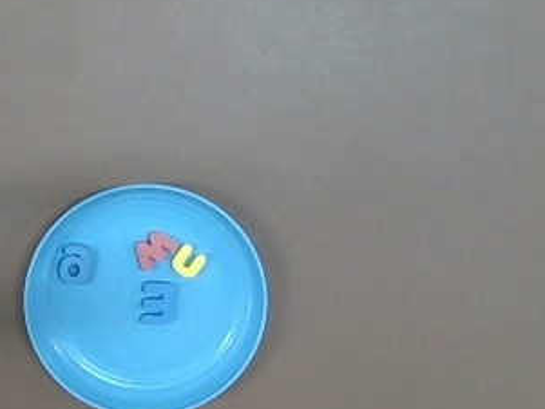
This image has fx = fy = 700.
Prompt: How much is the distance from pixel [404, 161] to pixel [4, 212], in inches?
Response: I get 13.1 inches.

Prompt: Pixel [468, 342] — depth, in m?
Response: 0.629 metres from the camera.

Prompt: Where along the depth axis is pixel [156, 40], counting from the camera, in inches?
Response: Roughly 21.7 inches.

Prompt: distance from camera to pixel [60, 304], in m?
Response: It's roughly 0.565 metres from the lens.

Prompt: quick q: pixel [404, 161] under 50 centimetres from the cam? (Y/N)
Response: N

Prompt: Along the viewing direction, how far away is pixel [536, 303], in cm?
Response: Depth: 63.2 centimetres.

